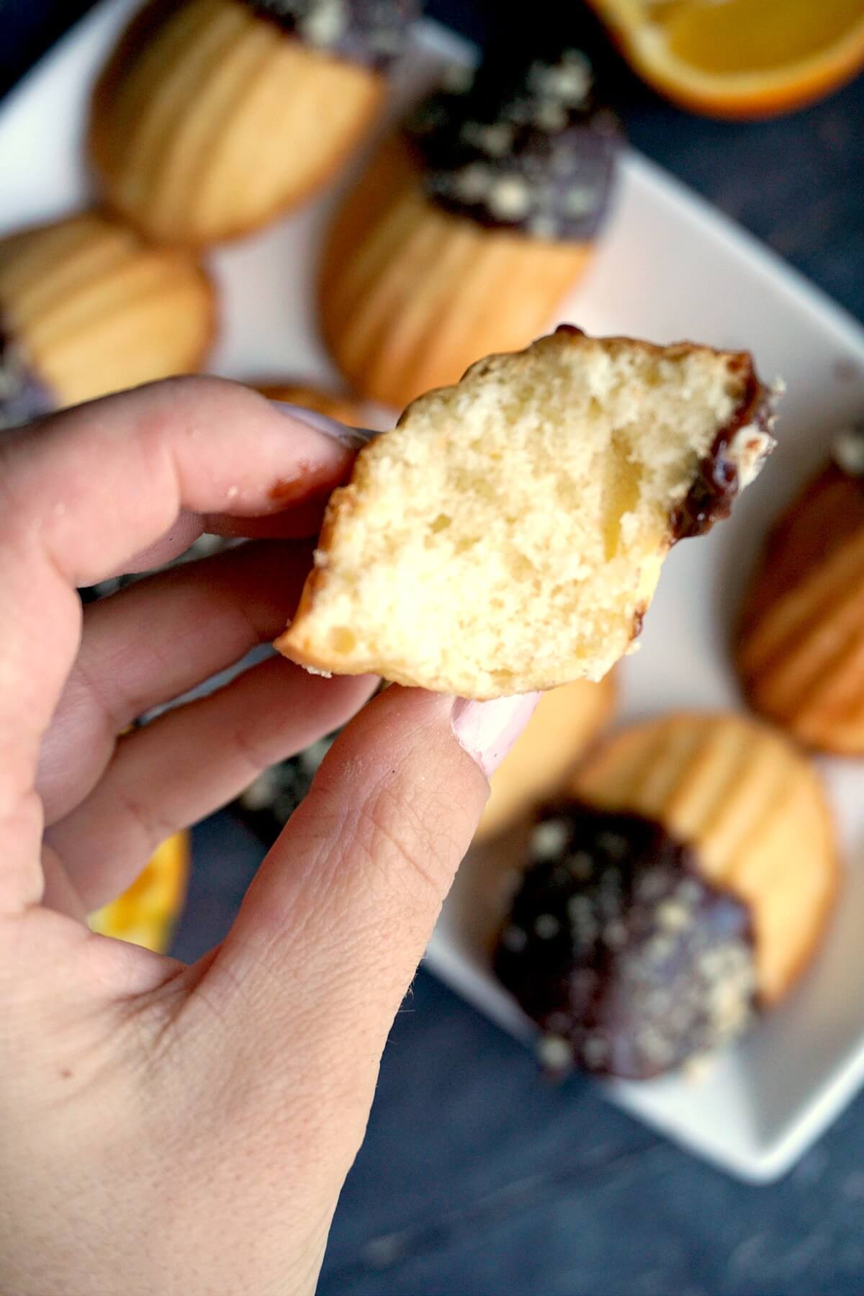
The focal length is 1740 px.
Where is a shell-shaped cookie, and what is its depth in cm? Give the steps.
Location: (732, 822)
Opposite edges: (644, 723), (823, 926)
Apparent size = √((823 - 644)² + (926 - 723)²) = 271 px
Physical size ≈ 4.9 cm
Depth = focal length × physical size / apparent size = 1740 × 4.9 / 271 = 31.5 cm
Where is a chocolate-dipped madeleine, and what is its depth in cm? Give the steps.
Location: (669, 894)
Opposite edges: (552, 1065), (777, 734)
Apparent size = √((777 - 552)² + (1065 - 734)²) = 400 px
Physical size ≈ 7.1 cm
Depth = focal length × physical size / apparent size = 1740 × 7.1 / 400 = 30.9 cm
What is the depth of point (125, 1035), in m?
0.193
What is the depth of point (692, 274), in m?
0.321
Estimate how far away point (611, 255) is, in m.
0.325
